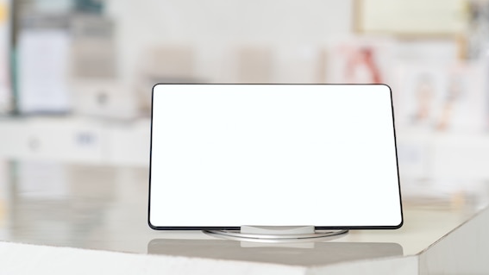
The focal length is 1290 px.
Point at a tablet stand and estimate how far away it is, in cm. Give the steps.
Pixel: (277, 234)
Edges: (203, 230), (344, 234)
Span in pixels = √((344 - 203)² + (234 - 230)²) = 141 px
True span ≈ 13.9 cm
Depth = focal length × true span / span in pixels = 1290 × 13.9 / 141 = 127.2 cm
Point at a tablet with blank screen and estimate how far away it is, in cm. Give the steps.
Pixel: (272, 156)
Edges: (150, 156), (397, 159)
Span in pixels = √((397 - 150)² + (159 - 156)²) = 247 px
True span ≈ 24.6 cm
Depth = focal length × true span / span in pixels = 1290 × 24.6 / 247 = 128.5 cm
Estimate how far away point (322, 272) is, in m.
1.13
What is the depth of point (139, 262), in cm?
118.9
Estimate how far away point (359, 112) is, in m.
1.31
